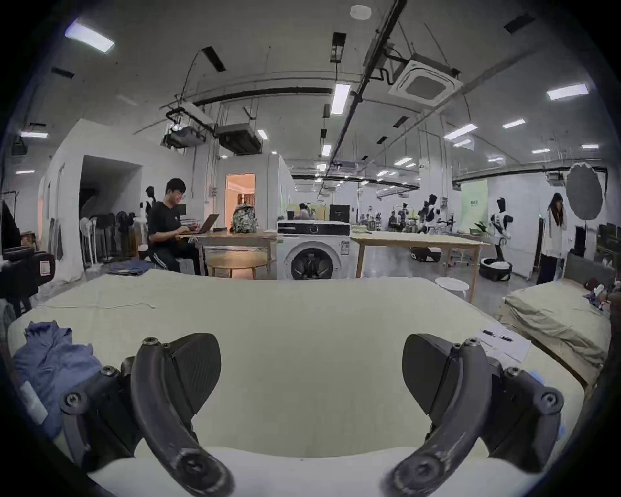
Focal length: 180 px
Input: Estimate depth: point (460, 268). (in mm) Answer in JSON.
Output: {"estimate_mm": 3115}
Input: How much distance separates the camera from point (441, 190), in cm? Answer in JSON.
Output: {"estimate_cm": 516.2}
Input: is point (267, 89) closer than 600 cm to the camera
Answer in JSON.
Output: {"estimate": true}
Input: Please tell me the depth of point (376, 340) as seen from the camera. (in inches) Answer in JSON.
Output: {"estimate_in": 18.0}
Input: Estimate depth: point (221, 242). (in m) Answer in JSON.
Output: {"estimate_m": 1.523}
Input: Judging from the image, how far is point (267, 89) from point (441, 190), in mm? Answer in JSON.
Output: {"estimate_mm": 6070}
